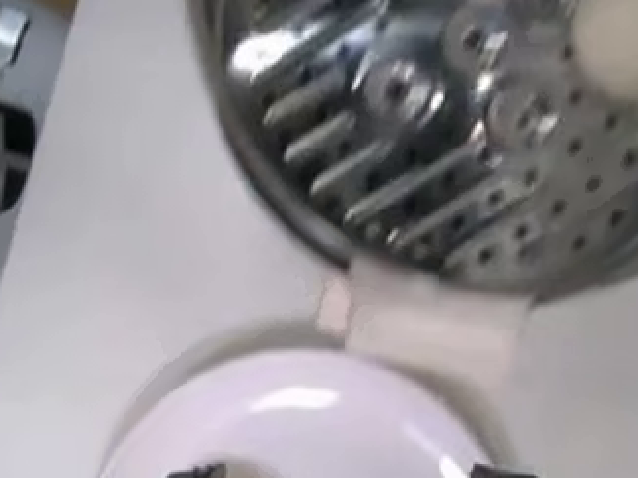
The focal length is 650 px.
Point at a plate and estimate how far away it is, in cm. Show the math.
Location: (363, 451)
Endpoints: (123, 437), (483, 449)
Size in the image = √((483 − 123)² + (449 − 437)²) = 360 px
Physical size ≈ 25.9 cm
Depth = focal length × physical size / size in the image = 650 × 25.9 / 360 = 46.8 cm
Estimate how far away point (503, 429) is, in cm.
48.9
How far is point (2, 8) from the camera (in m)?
1.054
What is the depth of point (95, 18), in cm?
51.0
